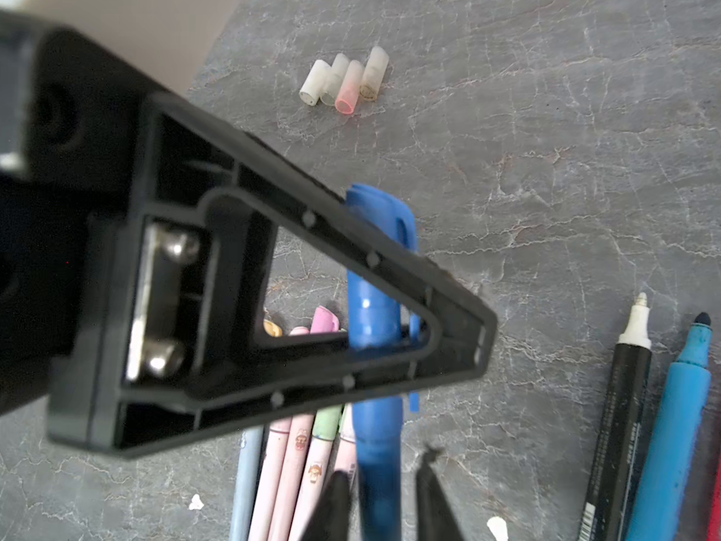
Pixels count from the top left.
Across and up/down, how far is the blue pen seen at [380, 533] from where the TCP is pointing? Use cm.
right by 0.1cm, down by 0.5cm
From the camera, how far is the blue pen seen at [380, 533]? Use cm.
9.0cm
